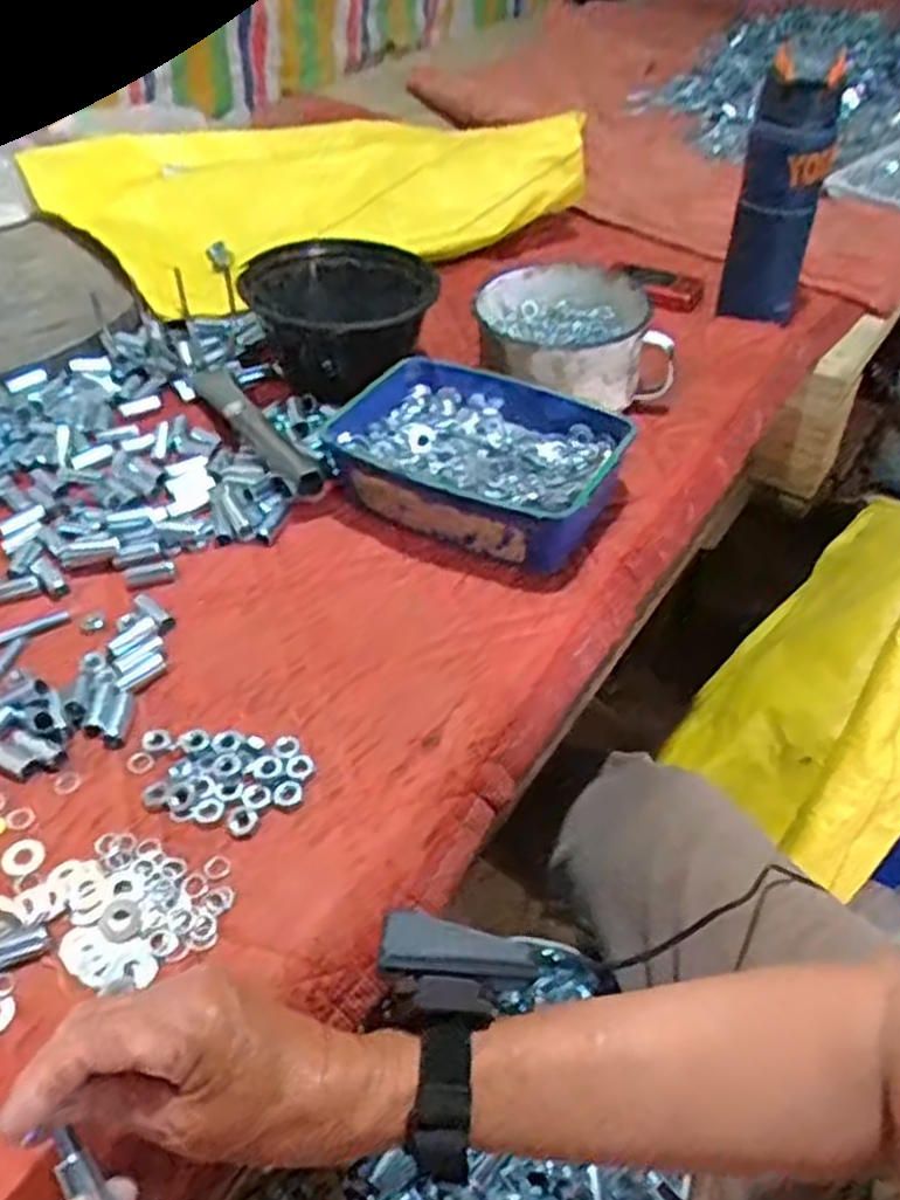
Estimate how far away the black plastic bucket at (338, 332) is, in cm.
79.2
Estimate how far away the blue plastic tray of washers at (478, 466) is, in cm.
69.0
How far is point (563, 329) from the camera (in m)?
0.749
